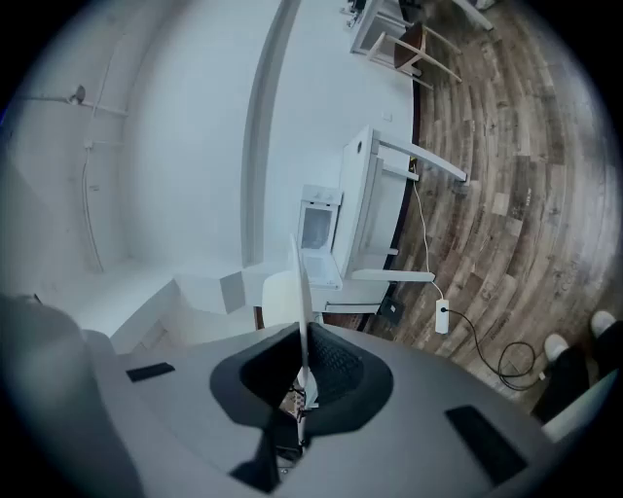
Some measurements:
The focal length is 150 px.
**What is the depth value of the surface at (192, 291) in centimetres? Return JSON.**
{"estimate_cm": 107.6}

**What's the camera's distance to the surface at (180, 281) in centimetres? Return JSON.**
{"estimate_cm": 103.9}

**What's the depth to the surface at (341, 191) in centimetres? Return JSON.**
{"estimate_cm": 84.1}

**What is the depth value of the surface at (442, 288) in centimetres? Return JSON.**
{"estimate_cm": 81.0}

**Depth of the surface at (204, 269) from the viewer in centimetres? Return JSON.**
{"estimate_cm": 111.5}

**So how far away from us is the surface at (360, 294) in this picture in centimetres? Return JSON.**
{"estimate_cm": 129.7}

**Give me the depth of the surface at (344, 302). (in centimetres) Return JSON.**
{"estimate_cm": 131.7}

**Give the 3D distance separating the surface at (204, 269) and the surface at (180, 281). (in centimetres) Return JSON.**
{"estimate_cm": 27.1}

